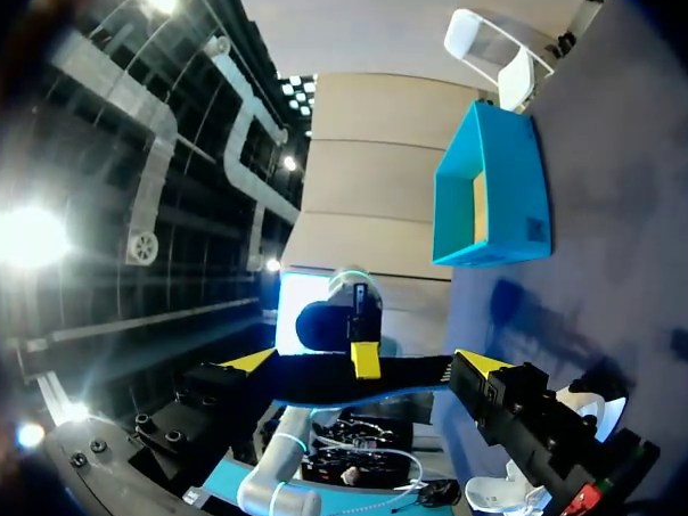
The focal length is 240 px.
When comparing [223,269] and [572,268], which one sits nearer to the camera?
[572,268]

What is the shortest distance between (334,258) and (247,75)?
4711 millimetres

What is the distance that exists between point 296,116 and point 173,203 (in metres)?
3.441

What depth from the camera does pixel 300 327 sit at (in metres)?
0.306

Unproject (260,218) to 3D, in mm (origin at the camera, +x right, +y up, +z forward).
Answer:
(-2095, 995, 5683)

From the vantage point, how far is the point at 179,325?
3.650 metres

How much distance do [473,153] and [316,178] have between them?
2.050 metres

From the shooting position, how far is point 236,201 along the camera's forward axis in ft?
16.023

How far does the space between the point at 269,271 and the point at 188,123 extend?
4.038m

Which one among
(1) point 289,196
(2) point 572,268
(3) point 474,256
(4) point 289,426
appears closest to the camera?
(2) point 572,268

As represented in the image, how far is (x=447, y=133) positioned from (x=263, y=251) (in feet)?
16.515

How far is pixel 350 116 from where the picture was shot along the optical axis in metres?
2.217

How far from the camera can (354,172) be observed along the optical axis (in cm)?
233.0

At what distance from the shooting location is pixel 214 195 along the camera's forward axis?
4.256 m

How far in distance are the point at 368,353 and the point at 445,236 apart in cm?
56.0

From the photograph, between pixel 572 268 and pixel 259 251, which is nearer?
pixel 572 268

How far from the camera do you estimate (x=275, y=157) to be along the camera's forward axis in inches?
219.77

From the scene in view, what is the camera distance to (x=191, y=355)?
3.859 meters

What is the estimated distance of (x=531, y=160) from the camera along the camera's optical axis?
0.319m

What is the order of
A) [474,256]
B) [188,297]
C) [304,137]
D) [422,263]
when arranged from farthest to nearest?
[304,137]
[188,297]
[422,263]
[474,256]

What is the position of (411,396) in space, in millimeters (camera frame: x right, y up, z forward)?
(623, -1329, 1949)

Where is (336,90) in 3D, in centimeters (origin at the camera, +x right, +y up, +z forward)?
(-12.4, 179.5, 212.2)

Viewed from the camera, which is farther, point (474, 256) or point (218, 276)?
point (218, 276)
